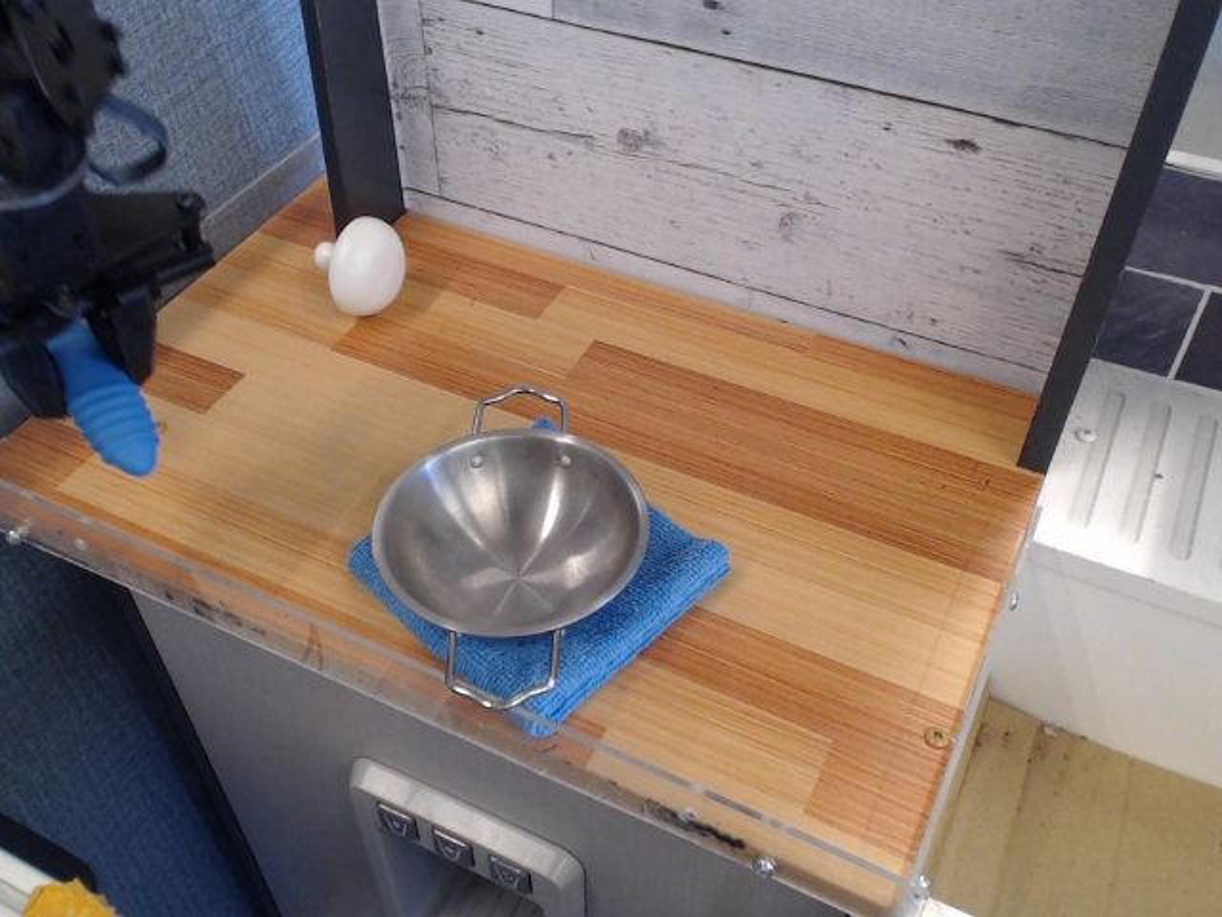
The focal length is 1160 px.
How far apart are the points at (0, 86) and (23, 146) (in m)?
0.019
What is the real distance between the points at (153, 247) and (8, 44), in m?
0.101
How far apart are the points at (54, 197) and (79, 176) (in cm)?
1.0
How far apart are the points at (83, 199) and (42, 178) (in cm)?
2.1
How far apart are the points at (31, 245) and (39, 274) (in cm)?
1.2
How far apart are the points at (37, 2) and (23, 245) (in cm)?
8.3
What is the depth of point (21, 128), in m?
0.299
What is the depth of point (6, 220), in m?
0.324
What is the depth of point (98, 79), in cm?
31.6
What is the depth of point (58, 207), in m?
0.331
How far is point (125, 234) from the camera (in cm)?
36.7
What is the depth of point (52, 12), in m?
0.282
